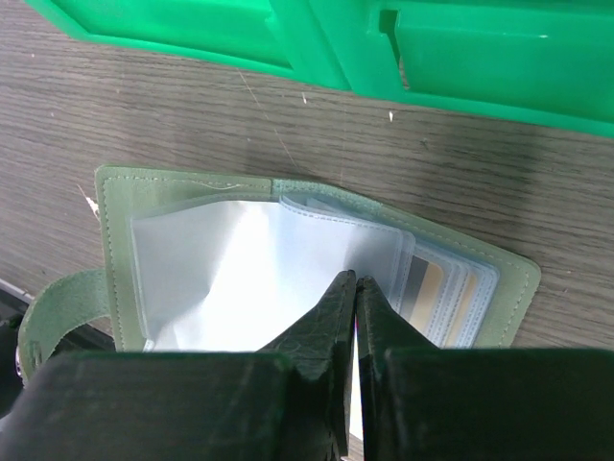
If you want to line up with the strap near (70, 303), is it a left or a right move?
It's left for the strap near (70, 303).
